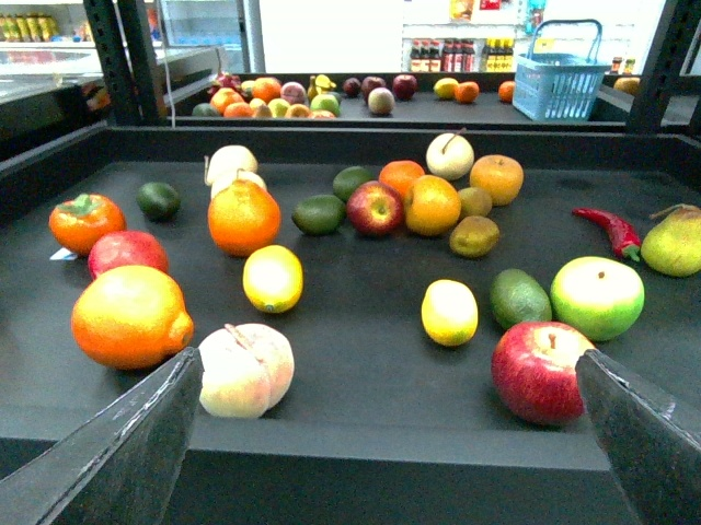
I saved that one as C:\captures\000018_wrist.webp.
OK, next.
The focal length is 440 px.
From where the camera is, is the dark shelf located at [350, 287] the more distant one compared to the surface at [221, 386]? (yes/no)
yes

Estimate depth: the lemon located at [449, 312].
42.4 cm

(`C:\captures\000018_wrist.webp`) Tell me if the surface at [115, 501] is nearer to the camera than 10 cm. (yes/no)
yes

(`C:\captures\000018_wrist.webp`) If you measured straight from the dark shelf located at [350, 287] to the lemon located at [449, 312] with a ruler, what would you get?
15.7 cm

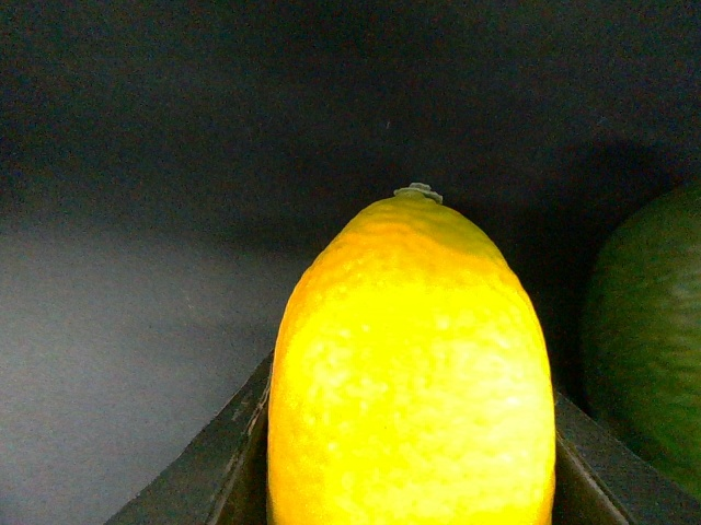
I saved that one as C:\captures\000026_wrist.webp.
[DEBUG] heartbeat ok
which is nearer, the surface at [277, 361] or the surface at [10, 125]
the surface at [277, 361]

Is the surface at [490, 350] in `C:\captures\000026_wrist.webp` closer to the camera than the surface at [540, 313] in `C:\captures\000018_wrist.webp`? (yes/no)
yes

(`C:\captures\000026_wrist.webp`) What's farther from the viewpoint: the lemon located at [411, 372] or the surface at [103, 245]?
the surface at [103, 245]

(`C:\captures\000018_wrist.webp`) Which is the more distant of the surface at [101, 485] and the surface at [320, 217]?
the surface at [320, 217]

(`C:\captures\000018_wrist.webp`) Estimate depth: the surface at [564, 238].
64.9 cm

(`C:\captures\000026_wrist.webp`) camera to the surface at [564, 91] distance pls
12.3 cm

